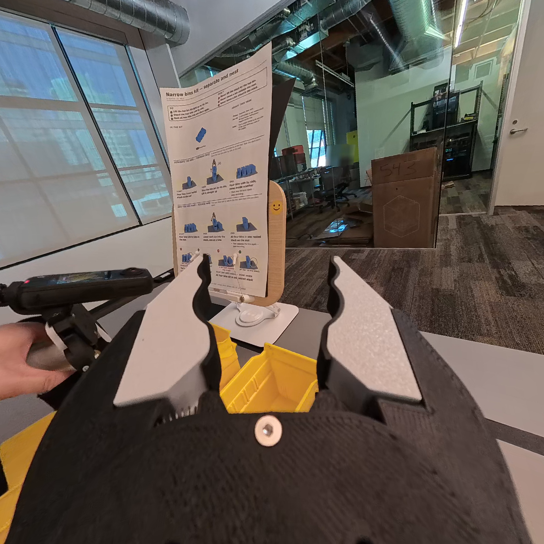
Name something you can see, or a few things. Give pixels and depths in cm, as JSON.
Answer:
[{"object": "cardboard box", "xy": [403, 200], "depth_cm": 229.4}, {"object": "wooden stand", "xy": [276, 244], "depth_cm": 40.9}]

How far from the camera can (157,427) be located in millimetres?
51

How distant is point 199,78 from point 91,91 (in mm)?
1342

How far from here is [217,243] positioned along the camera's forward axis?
1.620 ft

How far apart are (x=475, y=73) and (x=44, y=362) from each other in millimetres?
6406

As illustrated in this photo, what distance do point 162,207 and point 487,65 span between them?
583.3 centimetres

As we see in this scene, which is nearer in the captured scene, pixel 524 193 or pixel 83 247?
pixel 83 247

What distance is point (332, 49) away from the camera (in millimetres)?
4829

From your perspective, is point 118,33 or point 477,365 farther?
point 118,33

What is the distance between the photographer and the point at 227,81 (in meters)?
0.44

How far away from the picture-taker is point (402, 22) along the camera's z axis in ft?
12.23

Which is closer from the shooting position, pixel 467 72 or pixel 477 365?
pixel 477 365

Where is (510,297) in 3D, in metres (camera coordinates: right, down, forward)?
(1.565, 0.168, 1.498)

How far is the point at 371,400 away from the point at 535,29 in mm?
4200

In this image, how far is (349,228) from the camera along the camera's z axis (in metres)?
3.10

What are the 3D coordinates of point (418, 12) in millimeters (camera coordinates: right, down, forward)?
(2280, -4035, 3543)

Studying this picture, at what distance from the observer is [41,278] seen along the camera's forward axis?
0.23 m

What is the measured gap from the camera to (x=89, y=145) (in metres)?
2.58
